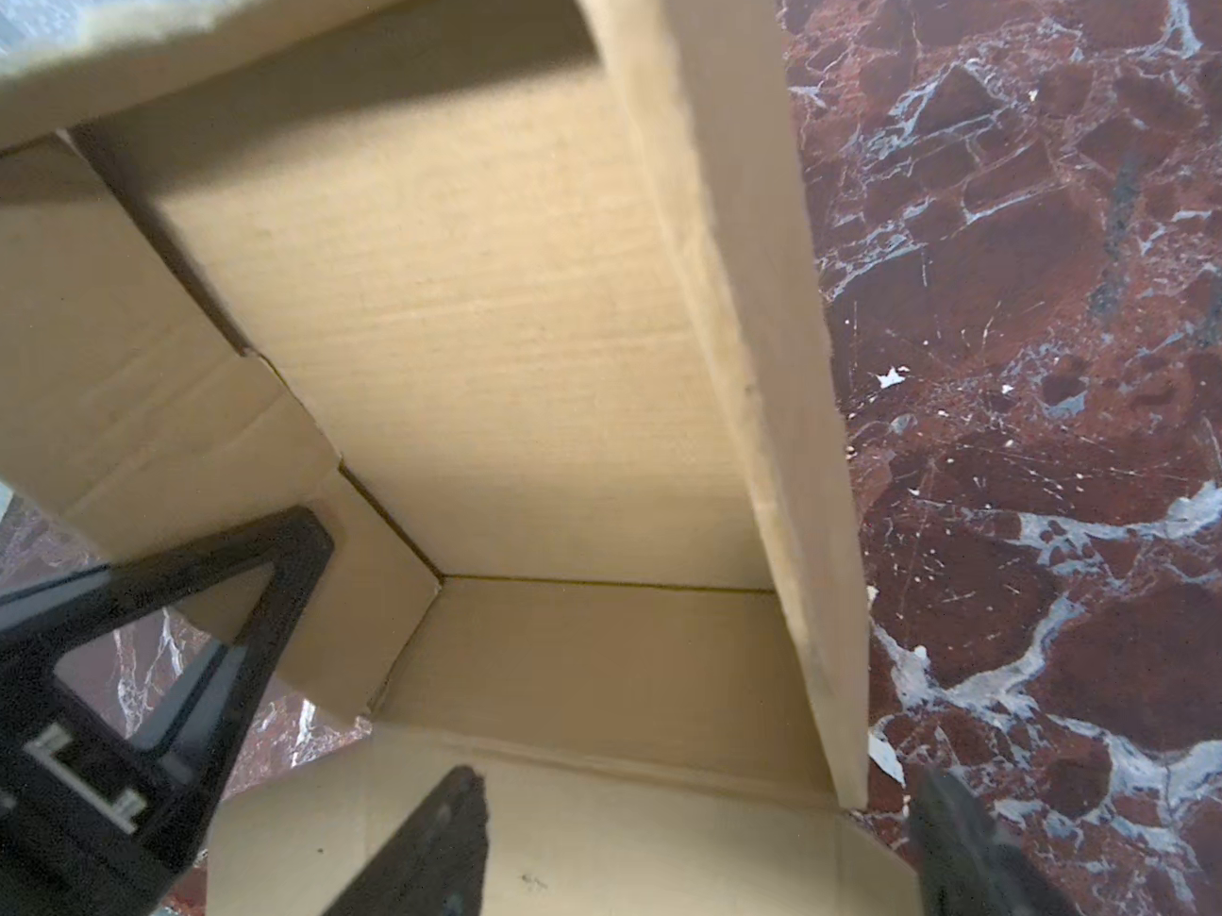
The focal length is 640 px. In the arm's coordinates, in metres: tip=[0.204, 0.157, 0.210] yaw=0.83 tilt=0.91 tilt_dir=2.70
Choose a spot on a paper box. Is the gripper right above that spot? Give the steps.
Paper box: at (494, 333)
Going straight down, the gripper lands at: (856, 741)
Gap right in the picture ≈ -0.043 m
Gap up in the picture ≈ 0.083 m
Picture right, in the arm's axes = (cos(yaw), sin(yaw)) = (cos(0.83), sin(0.83)) = (0.675, 0.738)
Picture up, in the arm's axes = (-sin(yaw), cos(yaw)) = (-0.738, 0.675)
Move = gap right × picture right + gap up × picture up = -0.043 × (0.675, 0.738) + 0.083 × (-0.738, 0.675) = (-0.090, 0.024) m
New position = tip + move = (0.204, 0.157) + (-0.090, 0.024) = (0.114, 0.181) m
Length of the move = √((-0.090)² + 0.024²) = 0.093 m
Lined up (within 0.02 m)? 0.093 ≥ 0.02, so no
